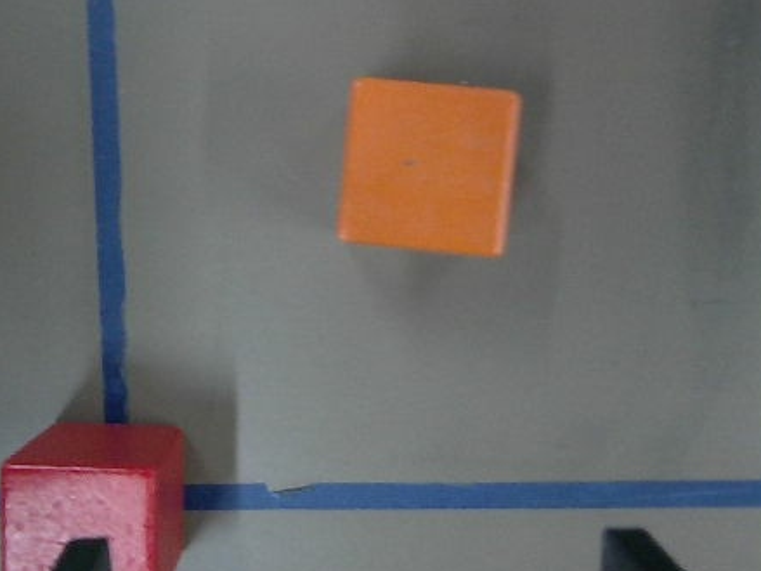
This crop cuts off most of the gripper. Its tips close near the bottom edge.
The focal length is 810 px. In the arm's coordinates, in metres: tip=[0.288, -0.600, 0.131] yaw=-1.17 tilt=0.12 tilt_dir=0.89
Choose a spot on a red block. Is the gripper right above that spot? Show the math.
Red block: pixel (89, 478)
Spot straight below the gripper: (346, 416)
Offset right in the picture ≈ -0.080 m
Offset up in the picture ≈ -0.009 m
Picture right, in the arm's axes = (cos(yaw), sin(yaw)) = (cos(-1.17), sin(-1.17)) = (0.390, -0.921)
Picture up, in the arm's axes = (-sin(yaw), cos(yaw)) = (0.921, 0.390)
Move = offset right × picture right + offset up × picture up = -0.080 × (0.390, -0.921) + (-0.009) × (0.921, 0.390) = (-0.039, 0.070) m
Goal = tip + move = (0.288, -0.600) + (-0.039, 0.070) = (0.249, -0.530) m
Distance to move = √((-0.039)² + 0.070²) = 0.080 m
Lined up (within 0.02 m)? 0.080 ≥ 0.02, so no
